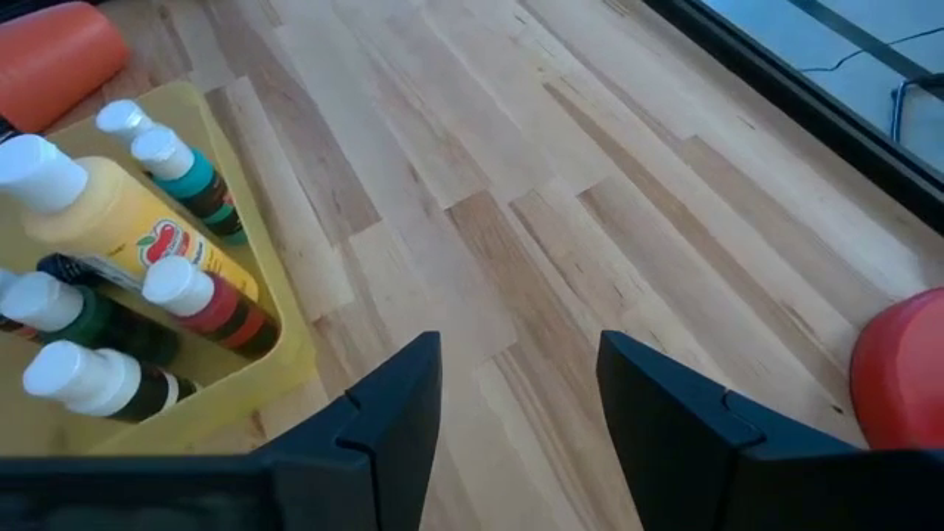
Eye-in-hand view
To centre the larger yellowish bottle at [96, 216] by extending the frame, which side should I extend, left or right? left
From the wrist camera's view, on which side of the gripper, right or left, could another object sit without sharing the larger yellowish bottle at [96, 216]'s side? right
